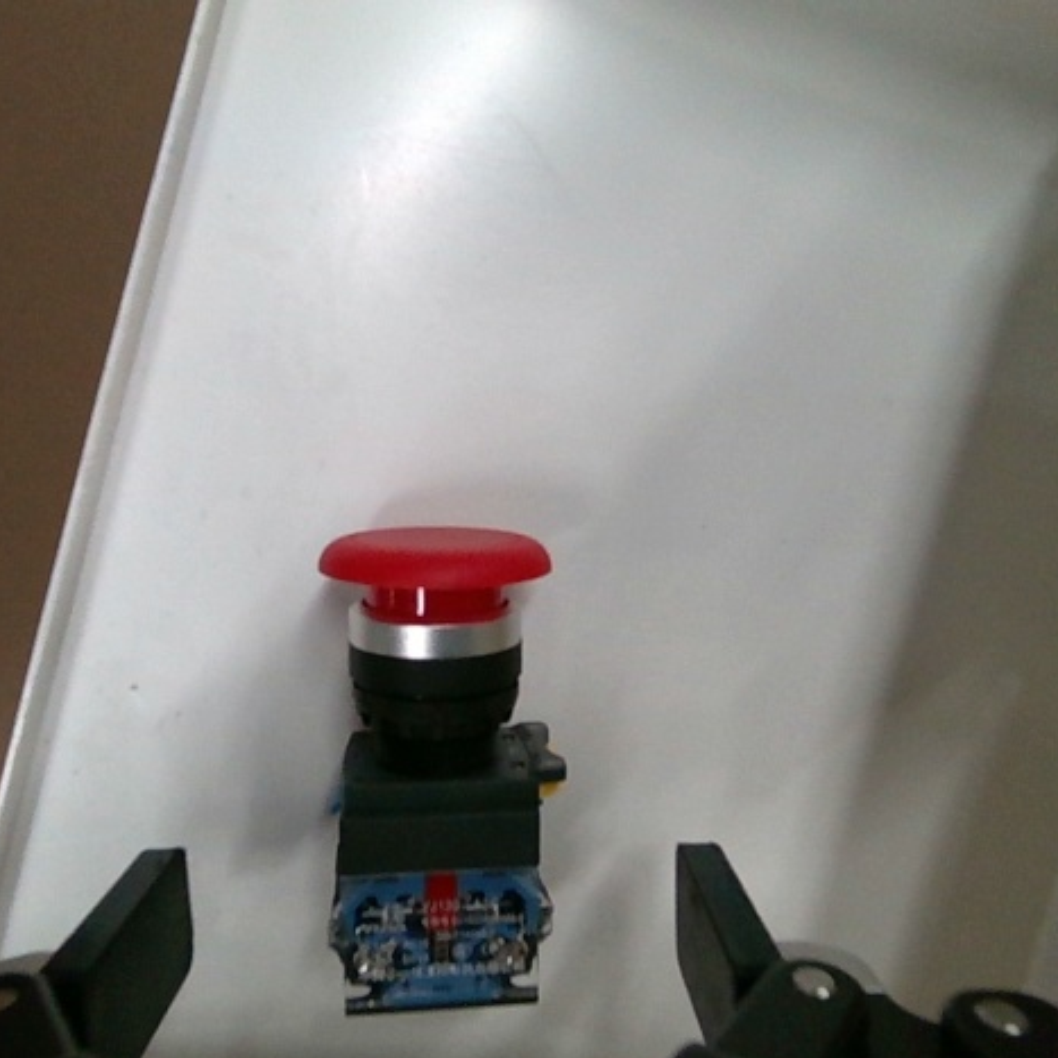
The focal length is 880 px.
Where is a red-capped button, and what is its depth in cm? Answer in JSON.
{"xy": [427, 572], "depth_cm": 13.3}
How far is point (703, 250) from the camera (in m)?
0.17
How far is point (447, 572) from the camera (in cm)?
13.3
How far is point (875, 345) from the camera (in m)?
0.17
